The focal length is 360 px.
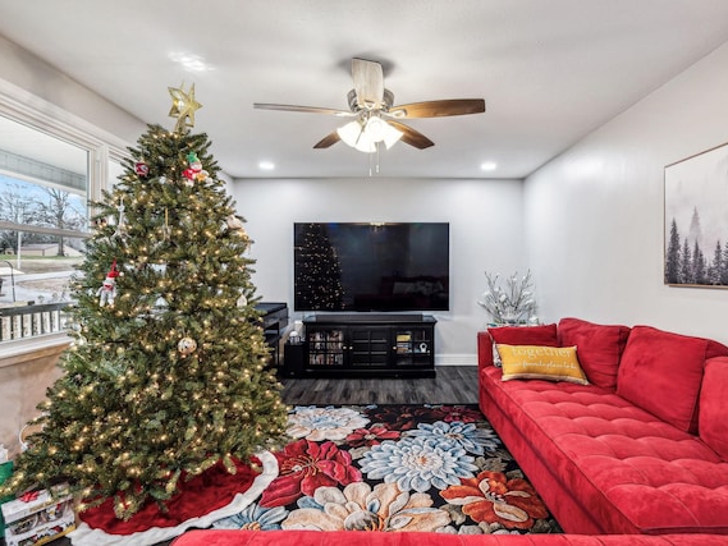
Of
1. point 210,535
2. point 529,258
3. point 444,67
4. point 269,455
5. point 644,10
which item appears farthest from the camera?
point 529,258

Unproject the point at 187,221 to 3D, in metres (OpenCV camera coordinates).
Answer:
(-0.99, -0.29, 2.10)

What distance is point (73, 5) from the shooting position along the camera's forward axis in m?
1.73

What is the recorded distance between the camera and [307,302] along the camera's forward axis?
4.71 metres

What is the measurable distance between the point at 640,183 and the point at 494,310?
7.96ft

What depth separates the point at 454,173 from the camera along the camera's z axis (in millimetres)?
4534

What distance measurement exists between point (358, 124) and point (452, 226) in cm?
284

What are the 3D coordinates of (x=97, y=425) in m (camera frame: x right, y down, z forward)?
(-1.32, 0.76, 1.87)

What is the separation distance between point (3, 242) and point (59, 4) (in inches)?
51.8

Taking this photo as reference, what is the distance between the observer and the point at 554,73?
2170mm

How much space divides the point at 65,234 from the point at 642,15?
355cm

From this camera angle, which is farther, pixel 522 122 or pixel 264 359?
pixel 522 122

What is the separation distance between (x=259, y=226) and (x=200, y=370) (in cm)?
306

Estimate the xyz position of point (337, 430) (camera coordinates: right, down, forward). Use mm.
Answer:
(-209, 1264, 2912)

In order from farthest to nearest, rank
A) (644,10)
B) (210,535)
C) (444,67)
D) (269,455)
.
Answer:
(269,455), (444,67), (644,10), (210,535)

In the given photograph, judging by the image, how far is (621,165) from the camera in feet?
8.91

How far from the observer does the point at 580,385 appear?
243 centimetres

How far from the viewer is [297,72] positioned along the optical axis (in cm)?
224

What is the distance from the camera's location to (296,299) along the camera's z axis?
4717 mm

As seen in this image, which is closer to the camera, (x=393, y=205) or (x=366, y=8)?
(x=366, y=8)

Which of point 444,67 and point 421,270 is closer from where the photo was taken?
point 444,67

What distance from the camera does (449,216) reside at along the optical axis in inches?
189

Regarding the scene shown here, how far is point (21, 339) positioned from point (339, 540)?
2.29 m
